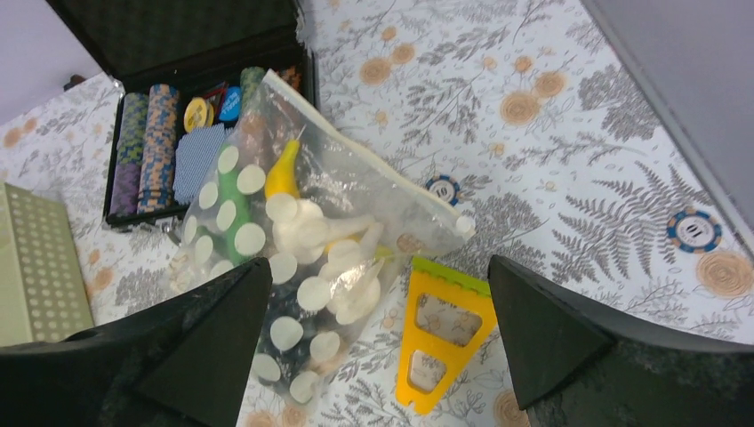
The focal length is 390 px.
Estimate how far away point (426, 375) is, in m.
0.373
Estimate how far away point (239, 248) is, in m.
0.351
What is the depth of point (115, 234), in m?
0.531
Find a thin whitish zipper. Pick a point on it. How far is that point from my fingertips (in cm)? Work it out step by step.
Where the fingertips would meet: pixel (378, 265), depth ~ 14.9 cm
Thin whitish zipper: pixel (273, 80), depth ~ 39.4 cm
Forward = object depth - fingertip depth = 39.4 - 14.9 = 24.5 cm
Right of the fingertips ~ -10.9 cm
Down from the fingertips ~ -15.9 cm
Distance = sqrt(forward**2 + right**2 + down**2) = sqrt(24.5**2 + (-10.9)**2 + (-15.9)**2) = 31.2 cm
